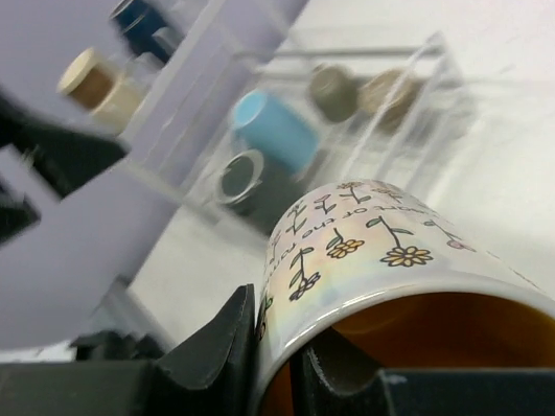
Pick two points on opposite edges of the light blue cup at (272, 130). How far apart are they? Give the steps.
Real span ≈ 12.4 cm
Endpoints: (237, 103), (311, 160)
Span in the image = √((311 - 237)² + (160 - 103)²) = 93 px
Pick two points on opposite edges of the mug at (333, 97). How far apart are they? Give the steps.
Real span ≈ 7.0 cm
Endpoints: (333, 66), (333, 121)
Span in the image = 121 - 66 = 55 px
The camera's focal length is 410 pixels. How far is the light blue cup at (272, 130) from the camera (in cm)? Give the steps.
Depth = focal length · real span / span in the image = 410 · 12.4 / 93 = 54.7 cm
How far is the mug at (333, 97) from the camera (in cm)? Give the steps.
Depth = focal length · real span / span in the image = 410 · 7.0 / 55 = 52.2 cm
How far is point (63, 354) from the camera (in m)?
0.51
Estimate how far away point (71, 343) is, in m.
0.53
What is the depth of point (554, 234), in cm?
38.2
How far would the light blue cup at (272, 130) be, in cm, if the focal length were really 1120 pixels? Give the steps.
Depth = focal length · real span / span in the image = 1120 · 12.4 / 93 = 149.3 cm
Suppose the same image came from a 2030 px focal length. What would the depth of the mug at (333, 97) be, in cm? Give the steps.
Depth = focal length · real span / span in the image = 2030 · 7.0 / 55 = 258.4 cm
